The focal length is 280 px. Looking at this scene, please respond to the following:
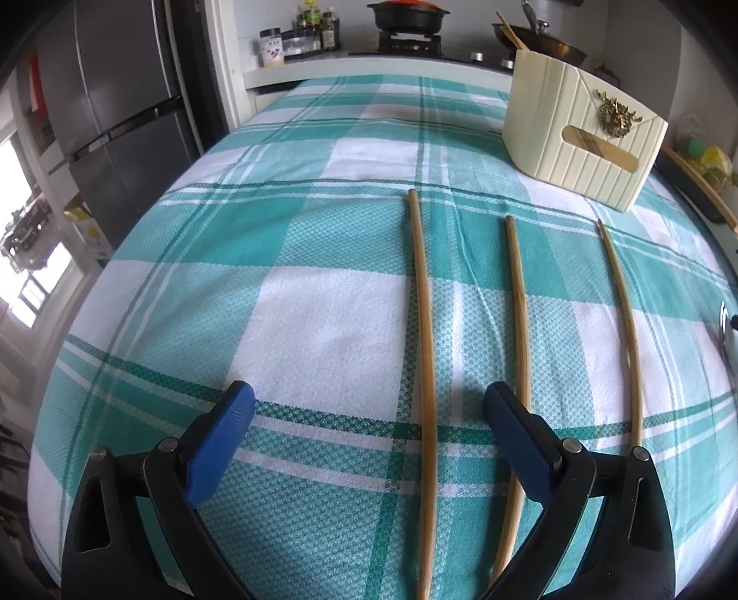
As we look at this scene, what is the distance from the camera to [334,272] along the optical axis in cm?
15.2

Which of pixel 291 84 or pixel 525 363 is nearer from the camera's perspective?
pixel 525 363

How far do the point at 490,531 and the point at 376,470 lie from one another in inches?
2.10

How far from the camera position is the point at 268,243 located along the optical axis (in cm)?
16.8

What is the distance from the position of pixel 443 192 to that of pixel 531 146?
116 millimetres

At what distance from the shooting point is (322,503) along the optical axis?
0.087 m

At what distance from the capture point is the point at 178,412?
0.348 feet

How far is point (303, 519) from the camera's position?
82 millimetres

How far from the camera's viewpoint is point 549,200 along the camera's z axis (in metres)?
0.201

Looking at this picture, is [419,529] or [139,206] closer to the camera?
[419,529]

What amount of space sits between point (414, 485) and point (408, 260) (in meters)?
0.114

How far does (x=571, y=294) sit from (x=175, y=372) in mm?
227

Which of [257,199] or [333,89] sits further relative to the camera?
[333,89]

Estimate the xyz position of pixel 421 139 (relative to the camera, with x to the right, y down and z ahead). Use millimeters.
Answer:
(58, -175, 261)

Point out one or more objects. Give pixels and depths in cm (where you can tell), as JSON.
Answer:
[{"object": "teal-and-white checked cloth", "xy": [286, 286], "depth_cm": 14.7}, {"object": "cream ribbed utensil holder", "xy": [567, 134], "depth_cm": 17.5}, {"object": "black pot", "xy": [408, 18]}, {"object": "grey refrigerator", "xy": [115, 110]}]

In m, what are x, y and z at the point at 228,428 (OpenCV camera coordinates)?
(-0.047, 0.042, 0.082)

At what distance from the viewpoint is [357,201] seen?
0.191m

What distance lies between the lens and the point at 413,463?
9.6cm
